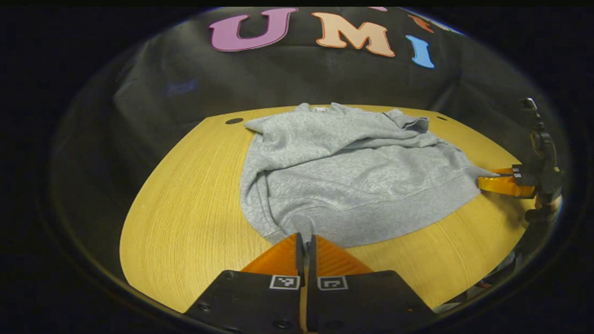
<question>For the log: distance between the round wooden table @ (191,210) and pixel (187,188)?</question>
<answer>5.7 cm</answer>
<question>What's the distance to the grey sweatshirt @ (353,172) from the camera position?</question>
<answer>22.7 cm</answer>
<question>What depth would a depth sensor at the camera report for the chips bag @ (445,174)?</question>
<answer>can't see any chips bag</answer>
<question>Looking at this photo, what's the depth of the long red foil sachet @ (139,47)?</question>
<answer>no long red foil sachet in this image</answer>
